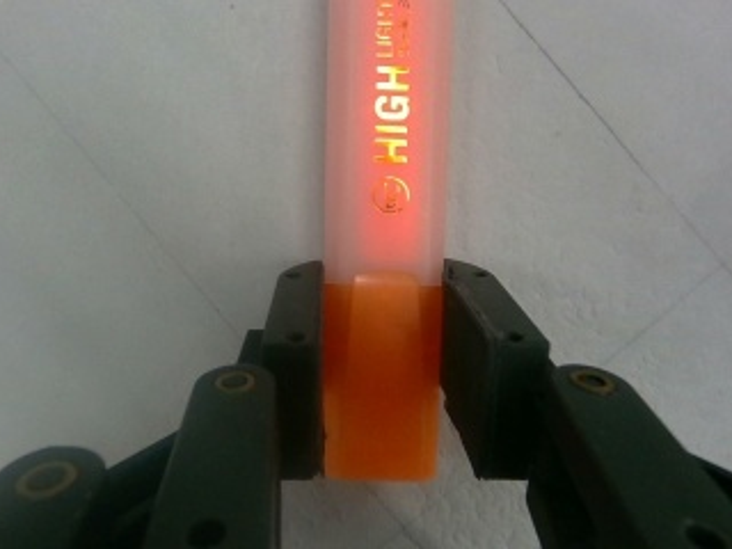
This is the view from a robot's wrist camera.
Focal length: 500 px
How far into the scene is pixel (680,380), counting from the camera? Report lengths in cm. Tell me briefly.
Close to 11.5 centimetres.

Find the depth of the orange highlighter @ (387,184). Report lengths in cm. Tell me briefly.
About 8.1 centimetres.

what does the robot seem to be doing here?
grasping a highlighter

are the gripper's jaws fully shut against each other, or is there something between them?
they're not fully shut, since the orange end of an object is between them.

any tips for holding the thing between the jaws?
squeeze gently and keep it straight

